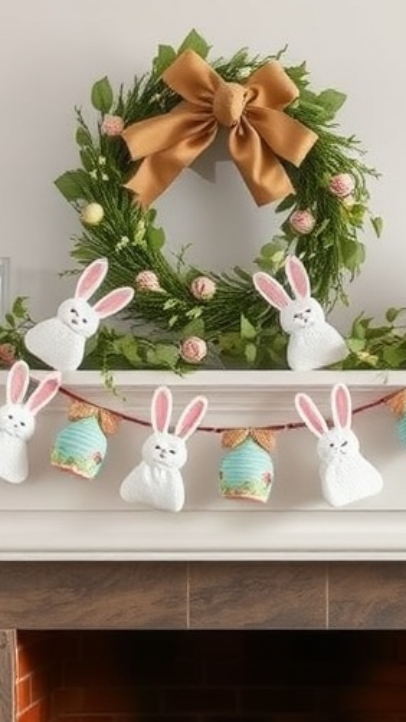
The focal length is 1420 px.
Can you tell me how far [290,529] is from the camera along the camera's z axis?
2659 mm

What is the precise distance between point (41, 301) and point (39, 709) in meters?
0.88

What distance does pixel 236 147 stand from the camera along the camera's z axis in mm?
2827

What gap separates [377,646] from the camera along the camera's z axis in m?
3.24

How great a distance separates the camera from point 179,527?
8.73 feet

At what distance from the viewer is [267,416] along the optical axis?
265cm

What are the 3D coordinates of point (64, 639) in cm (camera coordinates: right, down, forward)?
(-32, 64, 325)

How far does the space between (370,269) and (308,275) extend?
18 centimetres

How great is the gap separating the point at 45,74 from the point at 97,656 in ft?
4.29

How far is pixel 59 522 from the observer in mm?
2663

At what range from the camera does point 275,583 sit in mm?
2702

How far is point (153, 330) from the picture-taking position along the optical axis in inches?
115

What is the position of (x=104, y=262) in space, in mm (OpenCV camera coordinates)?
(-180, -179, 2626)

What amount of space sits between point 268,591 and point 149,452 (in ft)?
1.27

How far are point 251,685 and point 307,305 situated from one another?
1.06m

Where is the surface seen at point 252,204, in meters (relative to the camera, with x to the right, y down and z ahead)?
(0.10, -0.32, 2.97)

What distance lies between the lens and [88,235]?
9.29 ft

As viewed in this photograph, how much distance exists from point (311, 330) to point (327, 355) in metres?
0.06
